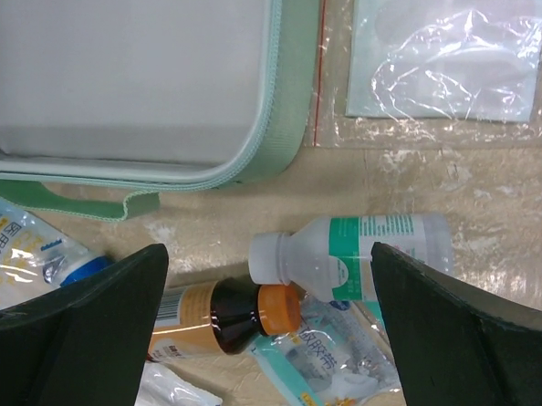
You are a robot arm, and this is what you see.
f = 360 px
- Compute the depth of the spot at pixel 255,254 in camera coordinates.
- The spot at pixel 255,254 sits about 19.1 centimetres away.
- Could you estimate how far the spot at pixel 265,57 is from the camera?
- The spot at pixel 265,57 sits about 13.2 centimetres away.
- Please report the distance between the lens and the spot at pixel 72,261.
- About 25.9 centimetres from the camera.
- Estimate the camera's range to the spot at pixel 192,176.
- About 14.6 centimetres.
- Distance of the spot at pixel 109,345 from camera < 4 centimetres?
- no
